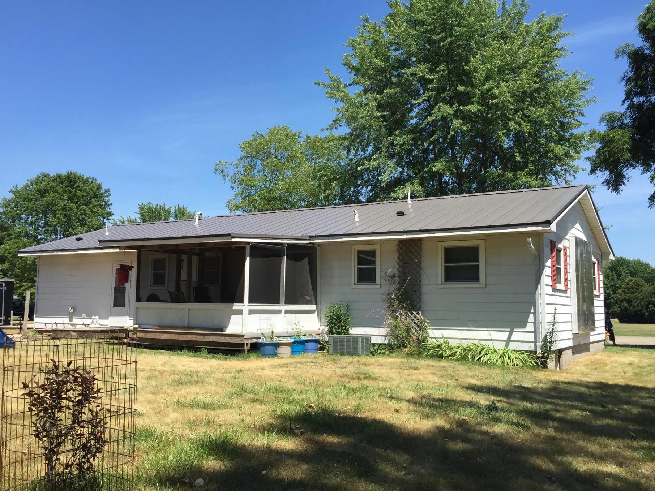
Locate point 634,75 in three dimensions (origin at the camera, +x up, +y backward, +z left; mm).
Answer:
(7422, -24514, -13395)

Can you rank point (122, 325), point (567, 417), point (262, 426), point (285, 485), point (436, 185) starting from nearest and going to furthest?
point (285, 485) → point (262, 426) → point (567, 417) → point (122, 325) → point (436, 185)

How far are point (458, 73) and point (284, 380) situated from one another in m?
21.7

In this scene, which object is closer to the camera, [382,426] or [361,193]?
[382,426]

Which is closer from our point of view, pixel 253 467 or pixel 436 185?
pixel 253 467

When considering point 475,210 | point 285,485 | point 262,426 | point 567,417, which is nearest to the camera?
point 285,485

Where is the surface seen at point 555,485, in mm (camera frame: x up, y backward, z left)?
(-1940, -4553, -1842)

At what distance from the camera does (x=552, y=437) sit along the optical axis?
19.8 feet

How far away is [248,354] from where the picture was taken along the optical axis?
43.0 feet

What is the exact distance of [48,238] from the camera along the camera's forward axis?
148 ft

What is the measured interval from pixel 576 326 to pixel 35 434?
45.3 ft

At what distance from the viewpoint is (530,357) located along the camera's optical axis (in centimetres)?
1237

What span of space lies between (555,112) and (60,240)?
22.0m

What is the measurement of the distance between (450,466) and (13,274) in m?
47.0

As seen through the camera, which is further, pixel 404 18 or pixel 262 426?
pixel 404 18

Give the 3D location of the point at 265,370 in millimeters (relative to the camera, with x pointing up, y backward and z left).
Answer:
(-2387, -10703, 1194)

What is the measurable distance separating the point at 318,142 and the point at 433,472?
40.4 meters

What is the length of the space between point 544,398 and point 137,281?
11.6 metres

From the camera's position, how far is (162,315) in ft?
49.0

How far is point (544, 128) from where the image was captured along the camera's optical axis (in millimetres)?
26290

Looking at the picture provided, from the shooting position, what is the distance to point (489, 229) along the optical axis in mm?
12383

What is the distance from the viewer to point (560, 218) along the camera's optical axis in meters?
13.4

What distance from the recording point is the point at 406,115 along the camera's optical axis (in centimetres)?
2813
